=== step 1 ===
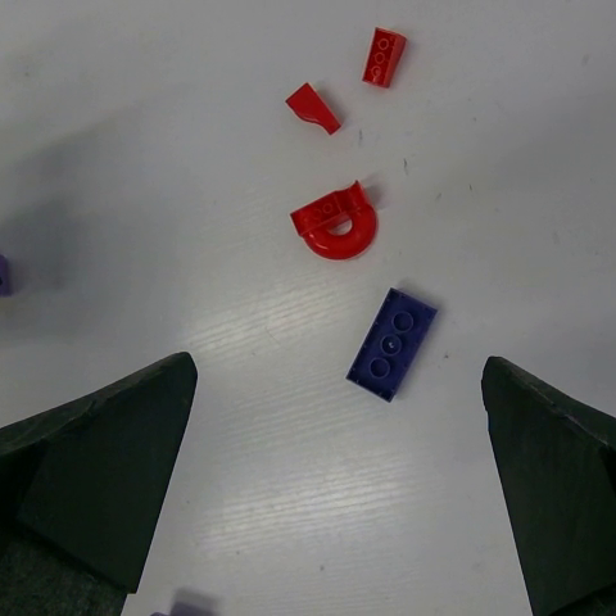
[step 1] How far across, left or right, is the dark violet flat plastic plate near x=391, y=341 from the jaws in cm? right 2.8 cm
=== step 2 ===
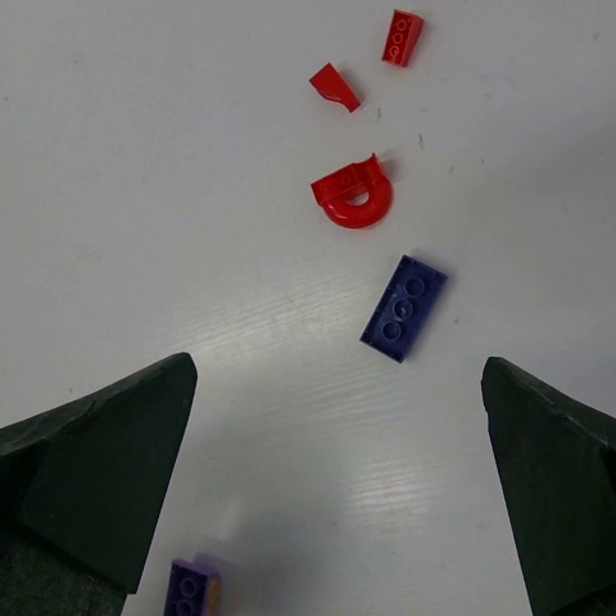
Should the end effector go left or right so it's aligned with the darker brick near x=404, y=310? right
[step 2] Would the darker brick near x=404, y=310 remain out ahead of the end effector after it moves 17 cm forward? no
